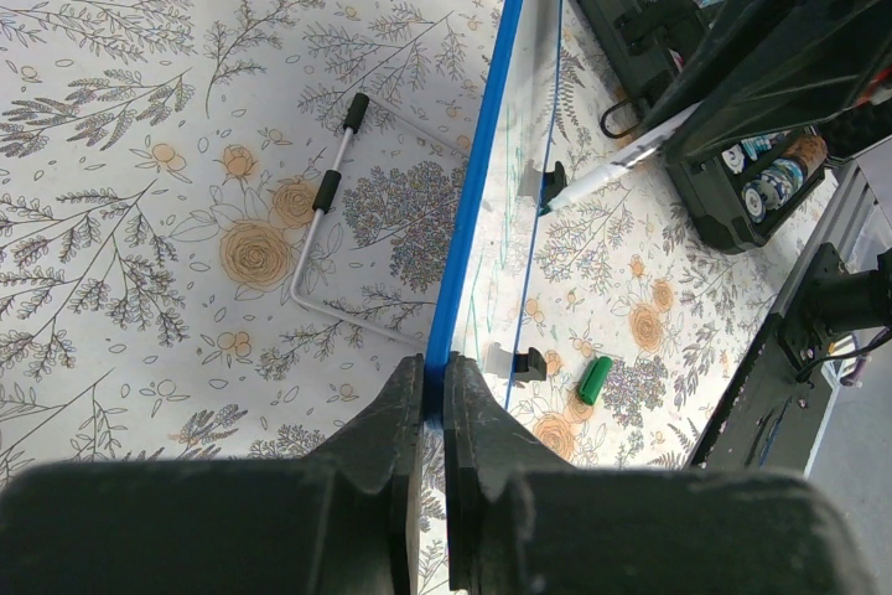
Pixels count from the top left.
**how far is the pen @ (648, 143) in front of gripper along the direction its pointing
Use inches. Digits only.**
4.8

**Does the pen @ (648, 143) lie on the left-hand or right-hand side of the gripper?**
right

